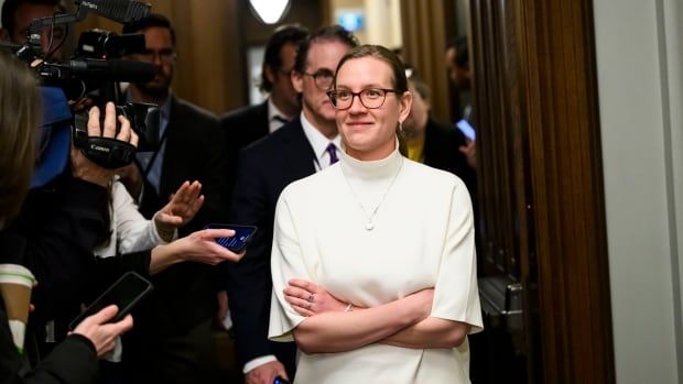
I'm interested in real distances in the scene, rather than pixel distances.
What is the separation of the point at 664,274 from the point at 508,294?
0.53m

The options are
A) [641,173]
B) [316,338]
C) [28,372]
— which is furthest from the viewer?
[641,173]

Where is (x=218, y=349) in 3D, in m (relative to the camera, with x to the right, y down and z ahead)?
(-0.53, 0.68, 3.92)

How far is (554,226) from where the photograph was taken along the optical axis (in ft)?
7.57

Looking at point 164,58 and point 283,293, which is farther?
point 164,58

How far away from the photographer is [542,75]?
90.0 inches

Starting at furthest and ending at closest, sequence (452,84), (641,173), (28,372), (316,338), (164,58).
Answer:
(452,84) > (164,58) > (641,173) > (316,338) > (28,372)

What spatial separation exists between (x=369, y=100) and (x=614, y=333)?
899 millimetres

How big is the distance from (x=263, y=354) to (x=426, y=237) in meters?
0.65

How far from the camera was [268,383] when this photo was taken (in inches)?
90.0

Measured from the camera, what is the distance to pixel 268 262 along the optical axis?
2.42m

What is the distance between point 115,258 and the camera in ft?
6.97

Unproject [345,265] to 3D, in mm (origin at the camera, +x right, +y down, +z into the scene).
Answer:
(8, 157, 1913)

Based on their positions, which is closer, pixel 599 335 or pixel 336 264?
pixel 336 264

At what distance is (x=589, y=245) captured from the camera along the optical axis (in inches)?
90.6

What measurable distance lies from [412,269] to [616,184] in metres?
0.68

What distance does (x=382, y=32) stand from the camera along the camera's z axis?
25.5 ft

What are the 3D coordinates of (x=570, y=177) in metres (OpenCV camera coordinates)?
(0.58, -0.04, 2.29)

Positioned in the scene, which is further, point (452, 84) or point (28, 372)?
point (452, 84)

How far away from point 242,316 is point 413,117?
4.85 ft

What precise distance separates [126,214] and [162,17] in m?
0.96

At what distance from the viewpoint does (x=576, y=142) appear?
7.49ft

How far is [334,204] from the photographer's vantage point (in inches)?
78.2
